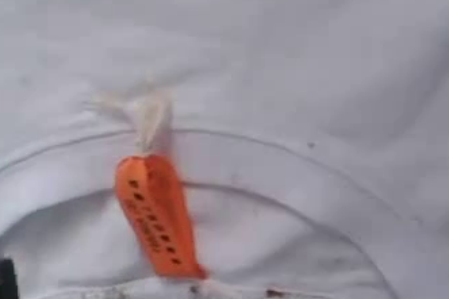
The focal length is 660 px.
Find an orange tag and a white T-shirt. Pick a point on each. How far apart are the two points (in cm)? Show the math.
Orange tag: pixel (148, 186), depth ≈ 20.2 cm
White T-shirt: pixel (423, 64), depth ≈ 19.8 cm
Difference in the image plane ≈ 9.0 cm
Depth difference = 20.2 - 19.8 = 0.4 cm
Straight-line distance = sqrt(difference in the image plane^2 + depth difference^2) = sqrt(9.0^2 + 0.4^2) = 9.0 cm
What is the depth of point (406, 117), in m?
0.203
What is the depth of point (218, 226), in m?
0.220
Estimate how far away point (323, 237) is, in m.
0.217
